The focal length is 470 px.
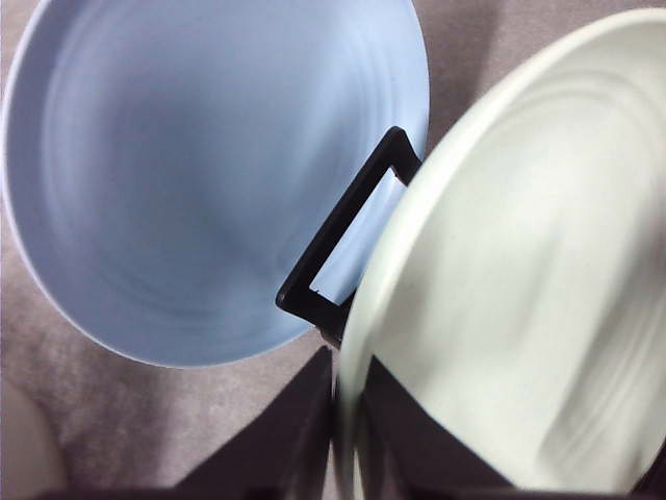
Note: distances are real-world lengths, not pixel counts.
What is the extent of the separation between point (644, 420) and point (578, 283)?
0.268ft

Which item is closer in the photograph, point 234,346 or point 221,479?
point 221,479

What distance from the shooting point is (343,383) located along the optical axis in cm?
10.2

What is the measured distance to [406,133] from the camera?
23.7 cm

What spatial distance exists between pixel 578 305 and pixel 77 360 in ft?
1.095

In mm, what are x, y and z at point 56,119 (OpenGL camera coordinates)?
(-95, 43, -158)

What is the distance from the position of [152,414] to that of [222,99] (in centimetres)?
21.8

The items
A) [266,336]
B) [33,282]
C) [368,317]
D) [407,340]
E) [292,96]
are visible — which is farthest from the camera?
[33,282]

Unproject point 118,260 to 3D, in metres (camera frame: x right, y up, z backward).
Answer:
(-0.090, -0.005, -0.191)

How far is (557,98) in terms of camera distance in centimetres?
13.5

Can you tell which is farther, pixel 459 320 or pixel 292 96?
pixel 292 96

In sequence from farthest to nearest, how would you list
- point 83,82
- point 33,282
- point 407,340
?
1. point 33,282
2. point 83,82
3. point 407,340

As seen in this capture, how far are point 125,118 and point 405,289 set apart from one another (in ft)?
0.408

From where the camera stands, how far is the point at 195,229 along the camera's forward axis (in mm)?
219

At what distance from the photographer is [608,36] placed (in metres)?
0.120

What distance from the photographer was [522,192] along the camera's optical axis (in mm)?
148

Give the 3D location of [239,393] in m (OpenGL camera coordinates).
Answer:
(-0.065, -0.091, -0.299)

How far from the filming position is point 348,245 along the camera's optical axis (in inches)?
10.88

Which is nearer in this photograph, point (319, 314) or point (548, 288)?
point (548, 288)

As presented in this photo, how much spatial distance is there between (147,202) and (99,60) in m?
0.056

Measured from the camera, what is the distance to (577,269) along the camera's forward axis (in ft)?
0.568

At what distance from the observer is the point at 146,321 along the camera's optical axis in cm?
20.6

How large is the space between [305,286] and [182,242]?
0.062 m
